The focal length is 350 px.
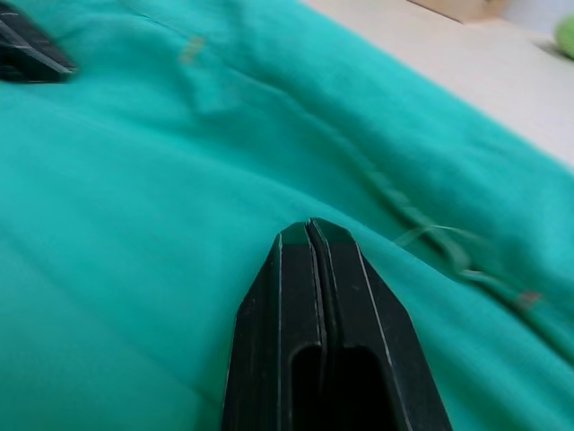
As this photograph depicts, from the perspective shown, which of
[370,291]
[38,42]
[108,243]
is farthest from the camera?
[38,42]

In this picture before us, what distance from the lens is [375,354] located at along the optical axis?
0.056 metres

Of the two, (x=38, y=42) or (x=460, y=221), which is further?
(x=38, y=42)

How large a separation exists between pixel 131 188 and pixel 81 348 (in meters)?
0.047

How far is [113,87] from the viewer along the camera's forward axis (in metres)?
0.131

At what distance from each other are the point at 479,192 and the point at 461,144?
16 millimetres

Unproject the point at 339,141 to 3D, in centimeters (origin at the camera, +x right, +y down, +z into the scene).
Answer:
(1.5, -2.1, 10.3)

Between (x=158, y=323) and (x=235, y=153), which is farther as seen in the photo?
(x=235, y=153)

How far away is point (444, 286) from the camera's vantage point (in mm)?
85

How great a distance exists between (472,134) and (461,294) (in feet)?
0.152

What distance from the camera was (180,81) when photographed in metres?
0.122

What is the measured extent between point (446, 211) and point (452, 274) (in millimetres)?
16

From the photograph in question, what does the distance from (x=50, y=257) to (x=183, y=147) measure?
0.050 metres

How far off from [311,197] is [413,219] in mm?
30

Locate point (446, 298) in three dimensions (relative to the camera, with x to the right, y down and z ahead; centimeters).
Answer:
(3.8, 2.0, 8.4)

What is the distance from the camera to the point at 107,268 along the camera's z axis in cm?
8.7

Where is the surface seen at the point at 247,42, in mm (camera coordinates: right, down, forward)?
(-13, -56, 115)

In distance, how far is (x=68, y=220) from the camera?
0.311 ft

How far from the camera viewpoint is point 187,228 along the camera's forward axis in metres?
0.098

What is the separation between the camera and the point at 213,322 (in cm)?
8.2

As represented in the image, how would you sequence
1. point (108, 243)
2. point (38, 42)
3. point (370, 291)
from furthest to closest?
point (38, 42) → point (108, 243) → point (370, 291)

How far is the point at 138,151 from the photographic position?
0.371ft
